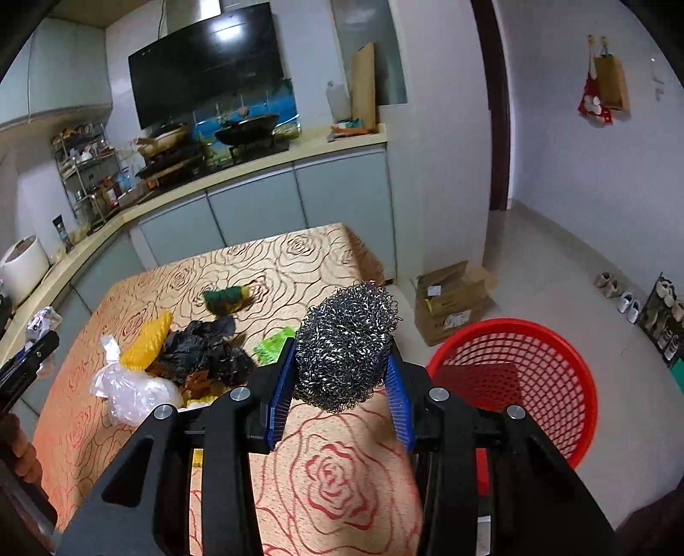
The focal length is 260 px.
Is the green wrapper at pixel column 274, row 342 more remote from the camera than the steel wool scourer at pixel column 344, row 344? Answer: Yep
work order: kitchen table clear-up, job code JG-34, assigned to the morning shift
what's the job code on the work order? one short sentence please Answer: the job code is JG-34.
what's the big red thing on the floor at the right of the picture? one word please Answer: basket
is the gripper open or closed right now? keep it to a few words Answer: closed around an object
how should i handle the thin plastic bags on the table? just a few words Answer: pinch gently, avoid tearing them
